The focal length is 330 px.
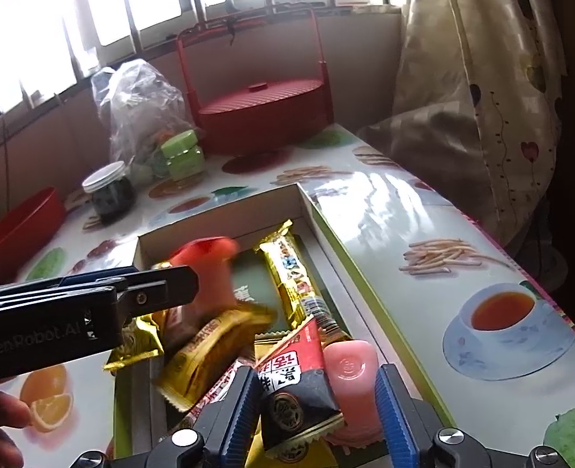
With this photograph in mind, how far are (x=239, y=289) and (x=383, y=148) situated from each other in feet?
1.76

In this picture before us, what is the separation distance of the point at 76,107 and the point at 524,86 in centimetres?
87.2

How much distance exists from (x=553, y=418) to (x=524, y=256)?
0.59 meters

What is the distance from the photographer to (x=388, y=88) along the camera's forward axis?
701 mm

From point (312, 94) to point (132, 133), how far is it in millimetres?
284

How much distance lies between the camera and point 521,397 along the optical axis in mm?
122

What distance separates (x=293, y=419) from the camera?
0.10 m

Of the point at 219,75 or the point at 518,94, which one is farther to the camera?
the point at 219,75

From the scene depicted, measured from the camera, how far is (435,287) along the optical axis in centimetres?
19.8

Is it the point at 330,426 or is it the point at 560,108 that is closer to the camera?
the point at 330,426

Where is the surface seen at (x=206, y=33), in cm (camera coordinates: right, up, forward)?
(-16.8, 41.4, 56.9)

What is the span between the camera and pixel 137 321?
0.531ft

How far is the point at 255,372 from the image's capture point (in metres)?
0.11

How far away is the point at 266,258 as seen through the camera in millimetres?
231

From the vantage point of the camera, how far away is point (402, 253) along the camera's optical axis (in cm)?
23.2

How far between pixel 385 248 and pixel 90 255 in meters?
0.33

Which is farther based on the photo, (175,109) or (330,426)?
(175,109)

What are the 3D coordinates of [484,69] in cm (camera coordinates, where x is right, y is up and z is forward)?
(34.9, 32.3, 47.8)

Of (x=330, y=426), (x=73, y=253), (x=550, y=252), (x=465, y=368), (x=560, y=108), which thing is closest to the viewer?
(x=330, y=426)

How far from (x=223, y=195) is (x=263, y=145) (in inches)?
5.38

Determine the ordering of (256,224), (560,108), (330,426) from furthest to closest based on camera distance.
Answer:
(560,108) > (256,224) > (330,426)

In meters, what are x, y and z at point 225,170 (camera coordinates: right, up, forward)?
(-0.085, 0.089, 0.447)

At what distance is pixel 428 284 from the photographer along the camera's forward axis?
202 millimetres
